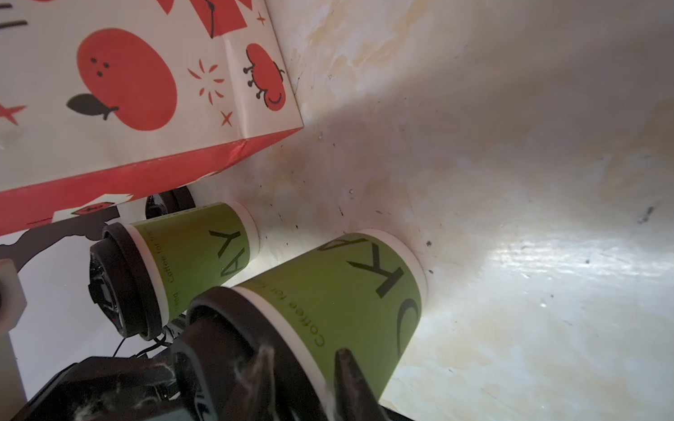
range to the point at x=259, y=211: 27.0 centimetres.
d_depth(the point at x=578, y=180, the point at x=253, y=419): 5.9 centimetres.
measured depth of the point at x=120, y=146: 11.5 centimetres.
